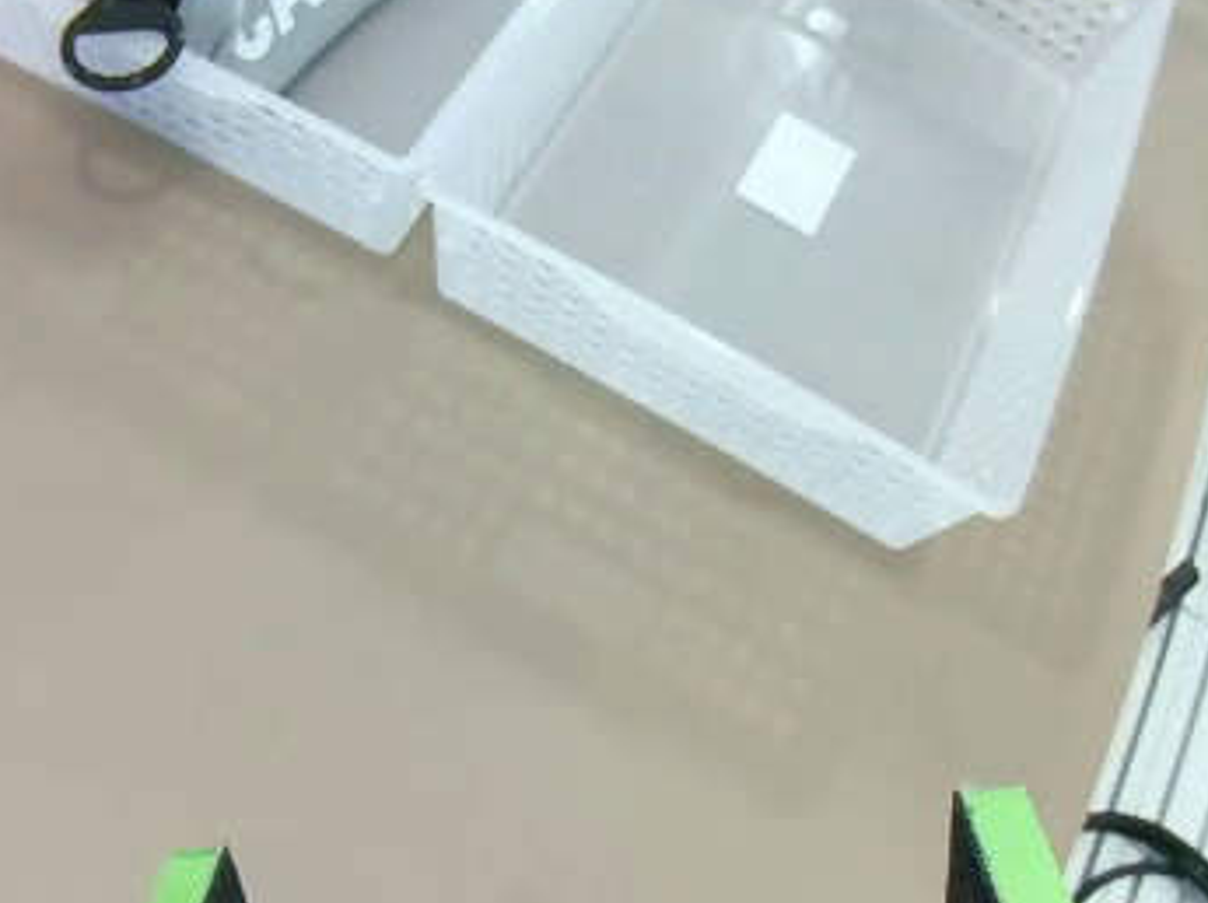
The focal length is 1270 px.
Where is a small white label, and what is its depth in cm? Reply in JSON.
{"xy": [803, 166], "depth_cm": 49.0}
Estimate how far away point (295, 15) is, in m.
0.462
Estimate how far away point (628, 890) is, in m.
0.391
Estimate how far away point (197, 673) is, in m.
0.400
